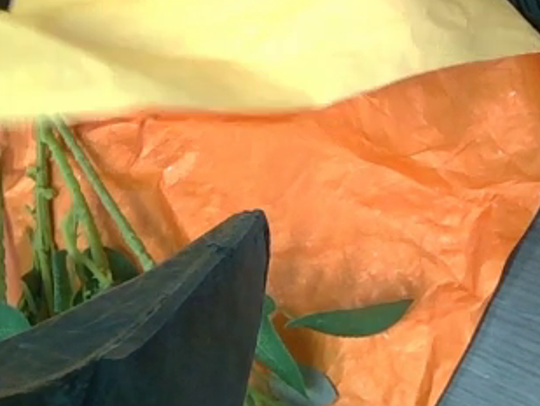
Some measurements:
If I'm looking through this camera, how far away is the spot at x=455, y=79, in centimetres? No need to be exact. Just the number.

27

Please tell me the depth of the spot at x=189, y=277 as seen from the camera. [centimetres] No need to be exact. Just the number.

12

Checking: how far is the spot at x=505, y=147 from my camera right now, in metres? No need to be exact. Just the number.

0.27

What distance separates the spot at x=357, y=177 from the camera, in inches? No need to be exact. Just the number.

13

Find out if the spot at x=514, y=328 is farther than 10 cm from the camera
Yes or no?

yes

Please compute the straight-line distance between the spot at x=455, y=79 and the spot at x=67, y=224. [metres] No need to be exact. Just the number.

0.21

